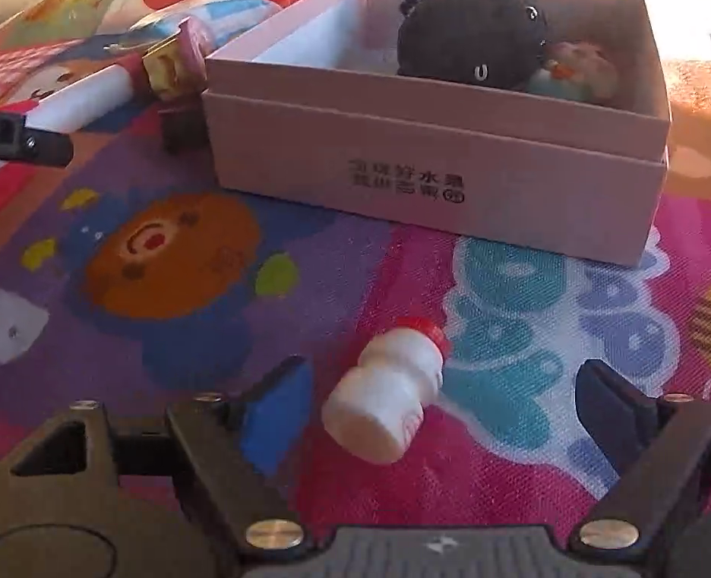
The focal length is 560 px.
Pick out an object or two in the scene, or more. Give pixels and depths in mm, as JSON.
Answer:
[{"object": "black plush toy", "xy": [472, 33], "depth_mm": 283}, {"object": "small pale toy", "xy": [579, 71], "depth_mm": 290}, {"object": "open pink box", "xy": [434, 155], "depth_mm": 216}, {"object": "small white bottle", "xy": [389, 398], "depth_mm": 132}]

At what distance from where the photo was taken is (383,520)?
6.05 inches

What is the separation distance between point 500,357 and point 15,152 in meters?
0.244

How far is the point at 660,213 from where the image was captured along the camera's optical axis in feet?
0.789

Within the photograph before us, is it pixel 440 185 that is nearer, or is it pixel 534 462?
pixel 534 462

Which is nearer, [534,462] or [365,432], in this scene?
[365,432]

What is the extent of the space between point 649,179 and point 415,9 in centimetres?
18.8

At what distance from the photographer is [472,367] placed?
7.52 inches

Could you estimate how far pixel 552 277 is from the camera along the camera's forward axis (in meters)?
0.218

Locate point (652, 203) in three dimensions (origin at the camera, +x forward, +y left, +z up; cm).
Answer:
(19.1, -11.2, 3.1)

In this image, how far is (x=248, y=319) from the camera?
215mm

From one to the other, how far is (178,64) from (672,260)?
1.017ft

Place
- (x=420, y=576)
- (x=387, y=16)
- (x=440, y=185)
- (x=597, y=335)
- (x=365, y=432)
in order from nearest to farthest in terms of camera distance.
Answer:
(x=420, y=576) → (x=365, y=432) → (x=597, y=335) → (x=440, y=185) → (x=387, y=16)

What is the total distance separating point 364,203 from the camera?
0.808 ft

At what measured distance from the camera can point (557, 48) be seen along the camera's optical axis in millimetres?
300

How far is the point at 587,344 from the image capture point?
19.2 centimetres

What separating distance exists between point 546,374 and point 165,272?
0.161 m

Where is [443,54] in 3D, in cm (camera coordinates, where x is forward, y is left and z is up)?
(29.3, -4.6, 13.0)
